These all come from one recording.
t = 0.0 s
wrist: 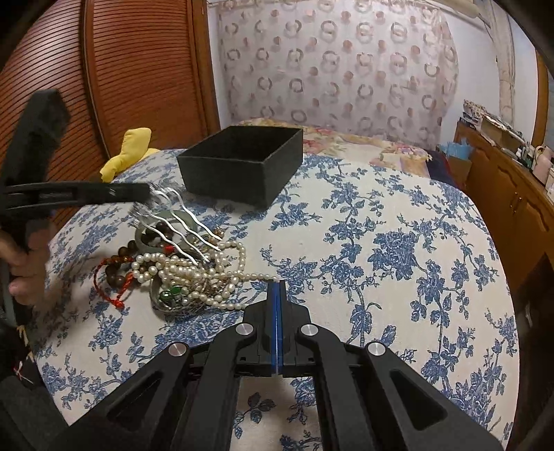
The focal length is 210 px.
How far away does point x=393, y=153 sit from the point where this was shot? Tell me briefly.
Point x=393, y=153 lies at roughly 101.4 centimeters from the camera.

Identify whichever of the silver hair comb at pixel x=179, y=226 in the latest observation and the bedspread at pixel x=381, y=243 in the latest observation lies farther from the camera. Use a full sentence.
Comparing the silver hair comb at pixel x=179, y=226 in the latest observation with the bedspread at pixel x=381, y=243 in the latest observation, the object at greater depth is the silver hair comb.

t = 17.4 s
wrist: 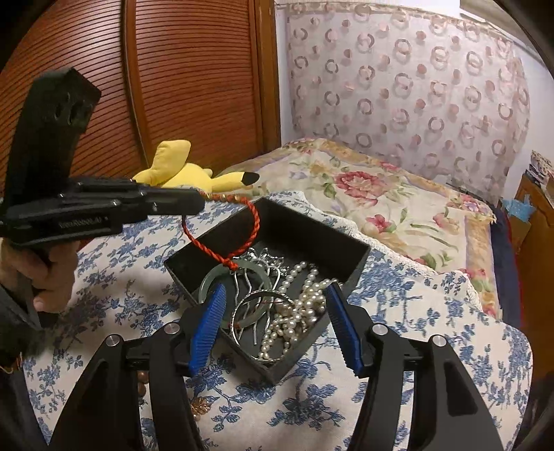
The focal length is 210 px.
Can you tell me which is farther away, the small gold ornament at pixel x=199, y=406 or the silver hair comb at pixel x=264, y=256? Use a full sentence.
Between the silver hair comb at pixel x=264, y=256 and the small gold ornament at pixel x=199, y=406, the one that lies farther from the camera is the silver hair comb.

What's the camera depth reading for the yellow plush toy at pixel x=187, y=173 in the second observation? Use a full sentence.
The yellow plush toy at pixel x=187, y=173 in the second observation is at a depth of 61.5 centimeters.

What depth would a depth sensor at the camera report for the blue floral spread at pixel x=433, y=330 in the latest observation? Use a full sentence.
The photo places the blue floral spread at pixel x=433, y=330 in the latest observation at a depth of 15.0 centimeters.

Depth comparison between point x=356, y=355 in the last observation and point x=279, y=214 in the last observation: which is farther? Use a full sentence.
Comparing point x=356, y=355 in the last observation with point x=279, y=214 in the last observation, the object at greater depth is point x=279, y=214 in the last observation.

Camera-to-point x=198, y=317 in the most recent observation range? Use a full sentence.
Point x=198, y=317 in the most recent observation sits 8.3 centimeters from the camera.

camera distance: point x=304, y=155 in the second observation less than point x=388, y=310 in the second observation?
No

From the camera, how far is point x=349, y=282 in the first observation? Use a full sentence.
From the lens, point x=349, y=282 in the first observation is about 16.3 centimeters away.

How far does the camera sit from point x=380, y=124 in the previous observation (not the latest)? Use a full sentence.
In camera coordinates, point x=380, y=124 in the previous observation (not the latest) has a depth of 165.4 centimeters.

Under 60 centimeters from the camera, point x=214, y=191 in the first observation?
Yes

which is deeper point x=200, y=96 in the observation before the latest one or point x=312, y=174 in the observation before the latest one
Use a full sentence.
Of the two, point x=200, y=96 in the observation before the latest one and point x=312, y=174 in the observation before the latest one, the farther is point x=200, y=96 in the observation before the latest one.

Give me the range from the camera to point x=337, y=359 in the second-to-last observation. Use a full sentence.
The distance from the camera to point x=337, y=359 in the second-to-last observation is 6.2 centimeters.

